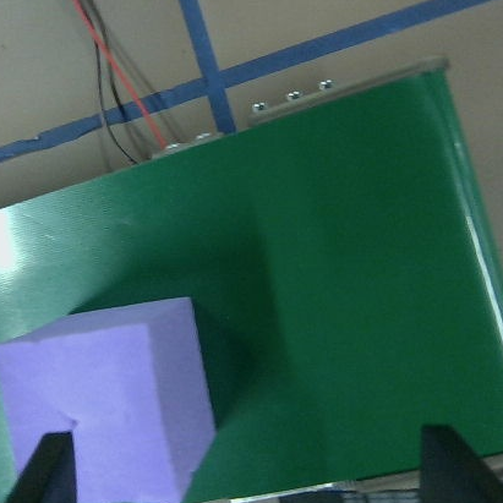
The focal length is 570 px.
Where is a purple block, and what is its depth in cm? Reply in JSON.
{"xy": [108, 400], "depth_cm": 19.5}
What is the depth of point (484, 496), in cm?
11.2
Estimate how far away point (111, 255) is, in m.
0.251
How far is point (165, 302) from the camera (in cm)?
23.7
